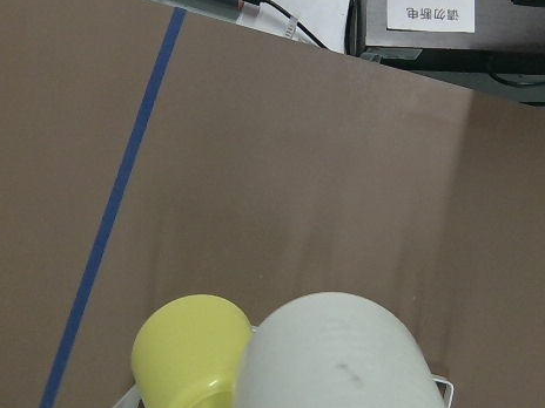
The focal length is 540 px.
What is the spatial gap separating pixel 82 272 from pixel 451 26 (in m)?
0.375

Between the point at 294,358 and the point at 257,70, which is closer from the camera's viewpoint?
the point at 294,358

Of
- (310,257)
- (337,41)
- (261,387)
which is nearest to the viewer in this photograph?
(261,387)

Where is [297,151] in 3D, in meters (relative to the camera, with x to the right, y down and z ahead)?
(0.020, -0.042, 0.435)

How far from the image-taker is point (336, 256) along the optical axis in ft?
1.410

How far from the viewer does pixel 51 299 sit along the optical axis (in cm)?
43.5

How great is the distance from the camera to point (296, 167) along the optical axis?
1.425ft

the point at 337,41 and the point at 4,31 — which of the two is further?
the point at 337,41

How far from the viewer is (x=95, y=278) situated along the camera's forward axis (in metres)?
0.435

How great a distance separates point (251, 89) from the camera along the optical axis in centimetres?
43.8

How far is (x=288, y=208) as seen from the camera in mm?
433

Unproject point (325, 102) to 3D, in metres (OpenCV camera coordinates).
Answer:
(0.043, -0.083, 0.436)

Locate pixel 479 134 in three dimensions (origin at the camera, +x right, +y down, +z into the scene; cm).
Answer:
(16.8, -5.7, 43.0)

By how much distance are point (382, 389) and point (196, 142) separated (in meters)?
0.319

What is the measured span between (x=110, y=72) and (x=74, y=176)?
0.089m

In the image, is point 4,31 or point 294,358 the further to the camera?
point 4,31

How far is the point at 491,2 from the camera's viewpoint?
472 mm

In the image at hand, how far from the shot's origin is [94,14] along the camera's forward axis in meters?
0.446

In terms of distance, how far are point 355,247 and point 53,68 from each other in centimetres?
28.3

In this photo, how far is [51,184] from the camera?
1.443ft

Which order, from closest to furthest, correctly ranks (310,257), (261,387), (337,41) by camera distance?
(261,387) < (310,257) < (337,41)

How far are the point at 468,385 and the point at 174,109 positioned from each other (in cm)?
31.7

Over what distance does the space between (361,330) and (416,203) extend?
10.71 inches
